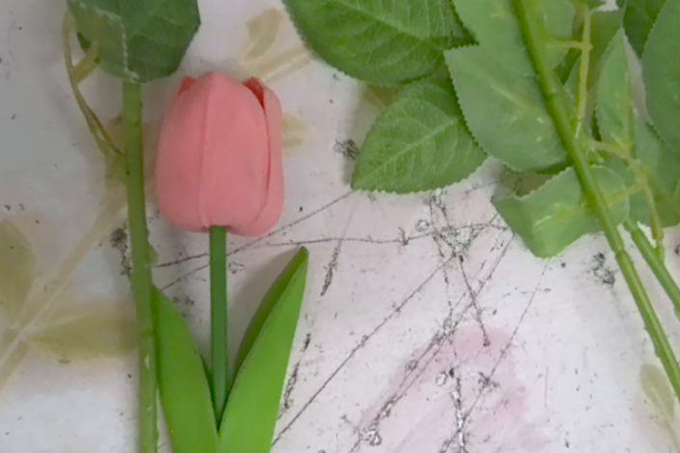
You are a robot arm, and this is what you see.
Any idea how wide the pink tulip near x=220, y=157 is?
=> 0.034 m
